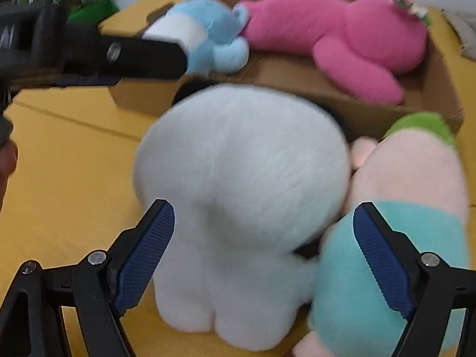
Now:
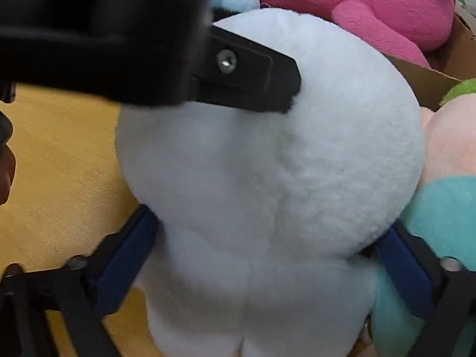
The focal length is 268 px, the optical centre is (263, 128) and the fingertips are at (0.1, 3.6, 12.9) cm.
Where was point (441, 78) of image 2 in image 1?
[387, 112]
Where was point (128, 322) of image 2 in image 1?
[142, 304]
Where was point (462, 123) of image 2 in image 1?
[391, 157]
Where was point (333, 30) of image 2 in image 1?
[262, 103]
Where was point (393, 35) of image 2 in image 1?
[364, 66]
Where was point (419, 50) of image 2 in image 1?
[391, 75]
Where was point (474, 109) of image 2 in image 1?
[404, 144]
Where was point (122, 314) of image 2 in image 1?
[140, 304]
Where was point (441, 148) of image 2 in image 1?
[370, 177]
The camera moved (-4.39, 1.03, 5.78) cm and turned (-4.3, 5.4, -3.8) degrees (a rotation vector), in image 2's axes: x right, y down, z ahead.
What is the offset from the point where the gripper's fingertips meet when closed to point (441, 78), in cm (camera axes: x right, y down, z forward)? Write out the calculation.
Match in image 1: (387, 112)
Lens distortion: too large to triangulate
Depth by eye ≈ 15.8 cm
Right of the camera ≈ 12.7 cm
Down from the camera ≈ -3.6 cm
From the fingertips = (right, down, depth) - fingertips = (12.7, -3.6, 15.8) - (0.1, 3.6, 12.9) = (12.6, -7.2, 2.9) cm
If I closed now, would that point be between the fingertips? no
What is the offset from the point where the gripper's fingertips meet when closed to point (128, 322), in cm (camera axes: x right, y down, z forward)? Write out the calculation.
Match in image 1: (142, 304)
Lens distortion: significant, but it mostly cancels in the depth
Corrected for the turn = (142, 304) rotated by (4.3, -5.4, 3.8) degrees = (105, 275)
Shift in y = 275 - 322 = -47 px
Pixels from centre = 275 - 128 = 147 px
Depth = (focal length × move down - pixels from centre × move ahead) / shift = (268 × 1.03 - 147 × 5.78) / (-47) = (276.04 - 849.66) / (-47) = -573.62 / (-47) = 12.2 cm
Right of the camera ≈ -8.7 cm
Down from the camera ≈ 12.4 cm
From the fingertips = (right, down, depth) - fingertips = (-8.7, 12.4, 12.2) - (0.1, 3.6, 12.9) = (-8.8, 8.8, -0.7) cm
If I closed now, would that point be between the fingertips? no
